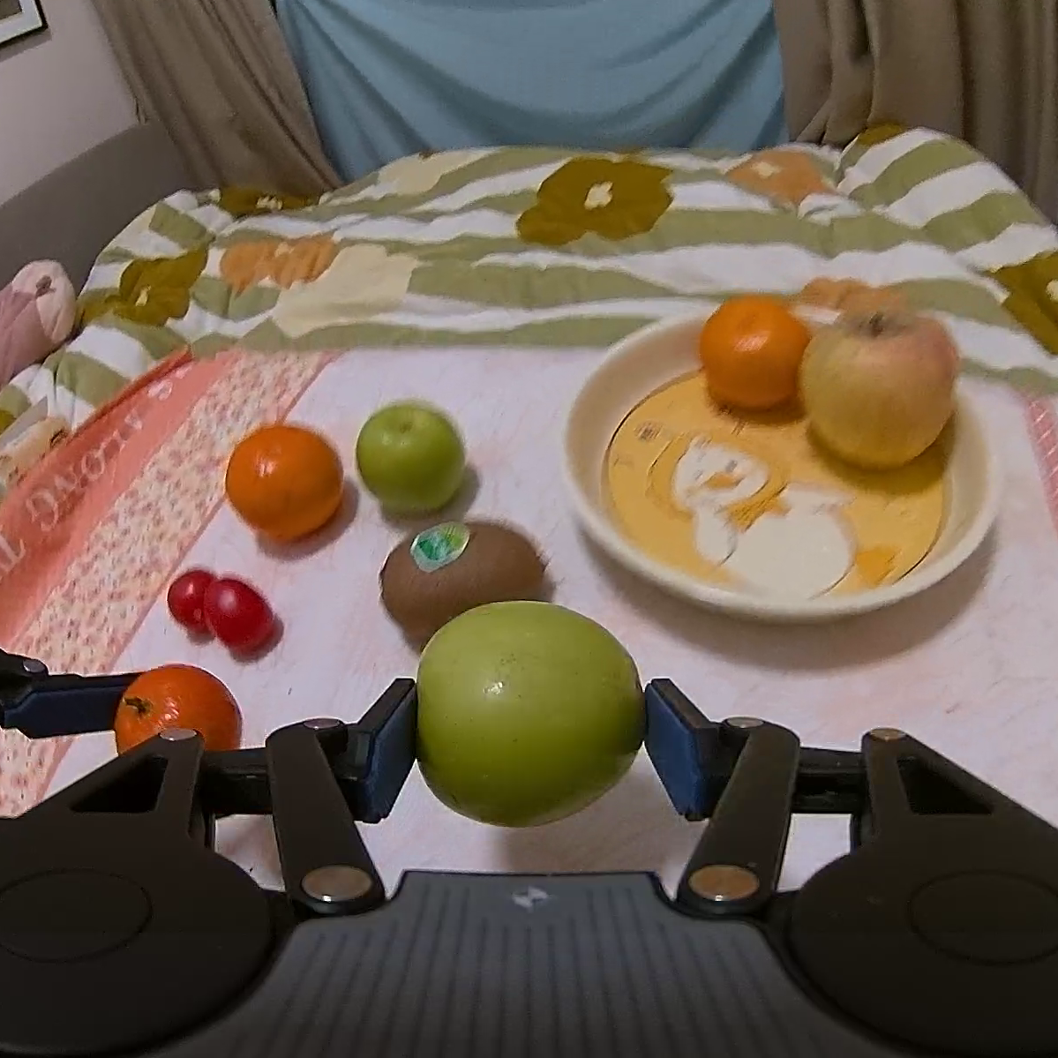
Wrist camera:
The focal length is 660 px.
**Question:** Tell me how far into the scene the large green apple @ <529, 696> sits, measured from the camera. (in mm) Digits only.
**Answer:** 120

**Question:** How wide is the large green apple @ <529, 696>, for grasping purposes in mm? Digits only.
**Answer:** 45

**Question:** How wide is the small green apple @ <408, 446>, for grasping purposes in mm? Digits only.
**Answer:** 51

**Question:** The mandarin @ <750, 341> is how far from the camera in mm? Digits only.
**Answer:** 290

